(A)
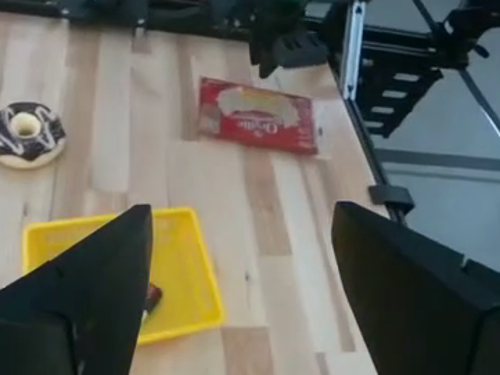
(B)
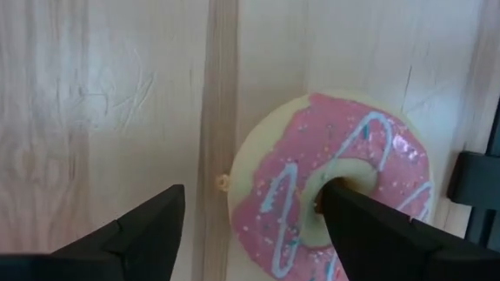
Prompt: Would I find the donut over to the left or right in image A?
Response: Left

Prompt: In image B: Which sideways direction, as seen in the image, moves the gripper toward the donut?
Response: Right

